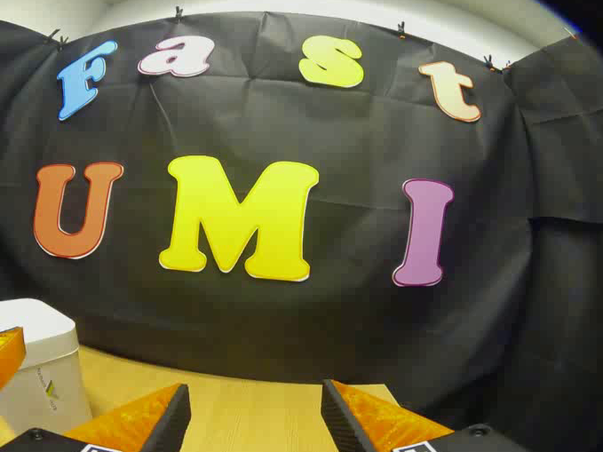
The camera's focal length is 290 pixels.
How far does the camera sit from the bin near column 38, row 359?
approx. 0.221 metres
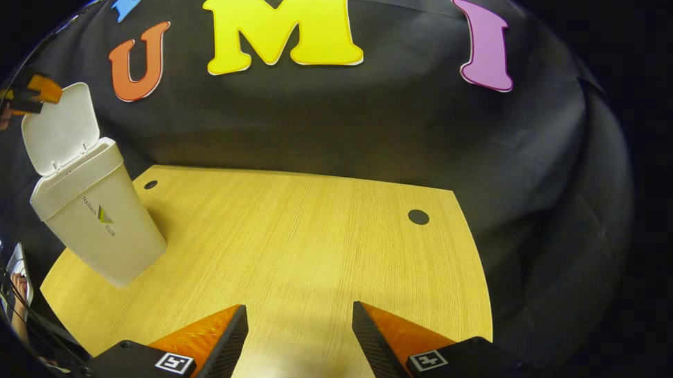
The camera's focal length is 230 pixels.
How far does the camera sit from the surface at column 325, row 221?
approx. 0.510 metres
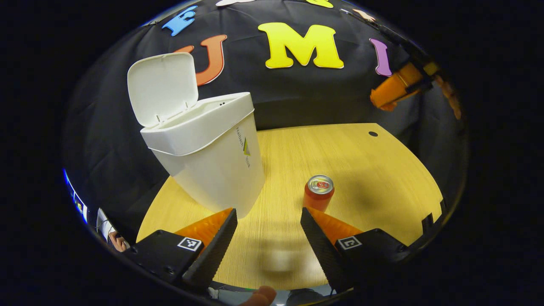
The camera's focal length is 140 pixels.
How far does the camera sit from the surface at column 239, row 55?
approx. 0.385 metres
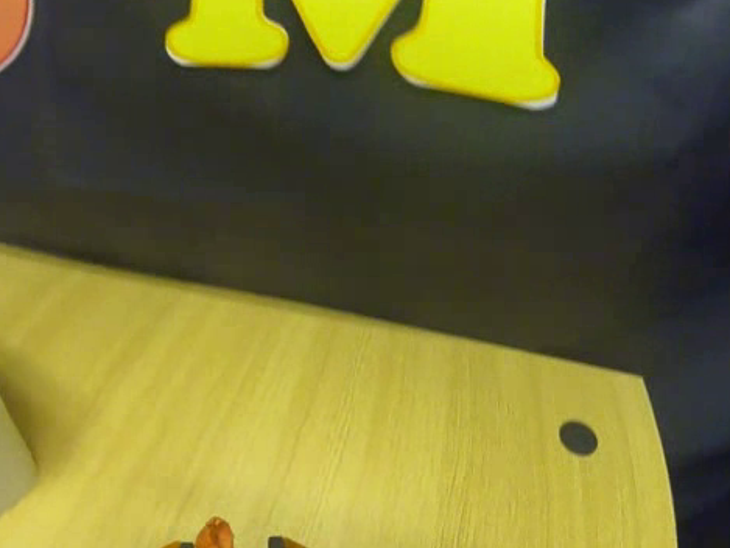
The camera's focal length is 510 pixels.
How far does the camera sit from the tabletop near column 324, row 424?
approx. 0.510 metres
